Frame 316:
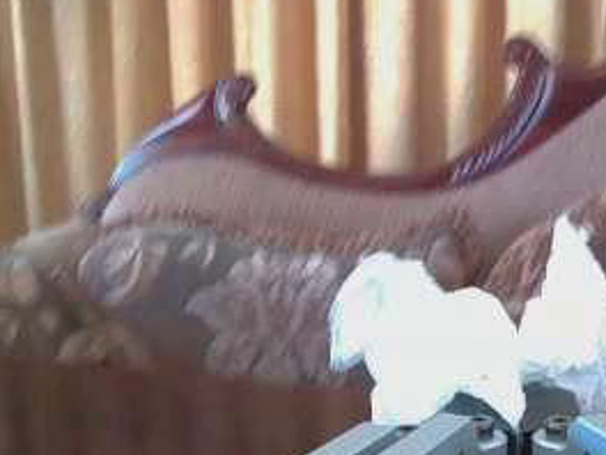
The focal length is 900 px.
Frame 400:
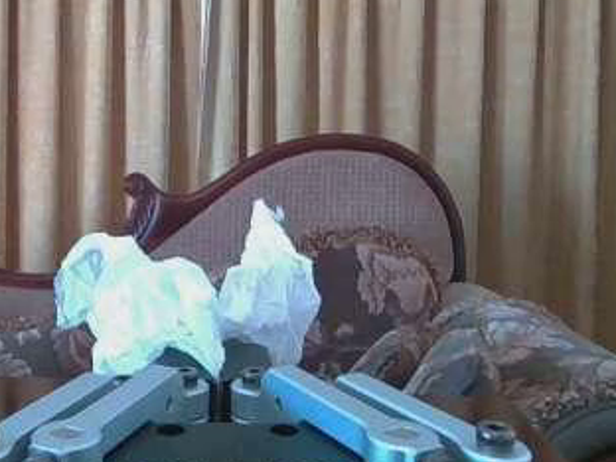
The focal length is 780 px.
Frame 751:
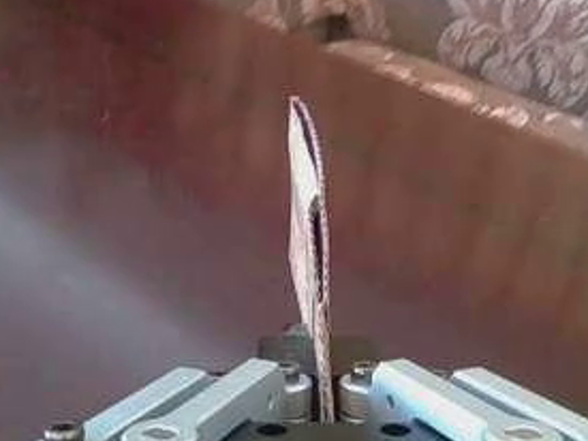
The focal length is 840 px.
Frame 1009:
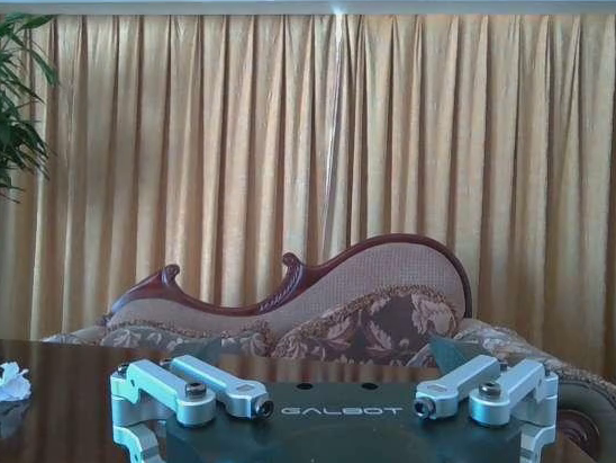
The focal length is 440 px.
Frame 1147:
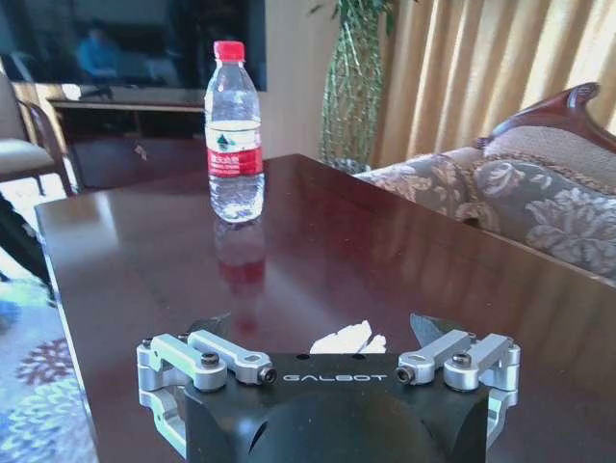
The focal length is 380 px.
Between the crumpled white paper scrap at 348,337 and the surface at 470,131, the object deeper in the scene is the surface at 470,131.
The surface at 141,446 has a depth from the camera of 0.23 metres.
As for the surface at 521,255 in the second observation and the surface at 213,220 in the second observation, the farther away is the surface at 521,255 in the second observation.
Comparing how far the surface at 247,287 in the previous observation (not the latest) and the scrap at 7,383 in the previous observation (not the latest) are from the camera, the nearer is the scrap at 7,383 in the previous observation (not the latest).
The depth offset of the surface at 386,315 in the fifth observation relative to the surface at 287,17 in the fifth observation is -2.13 metres.
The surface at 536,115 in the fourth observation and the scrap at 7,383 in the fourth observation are 2.73 metres apart.
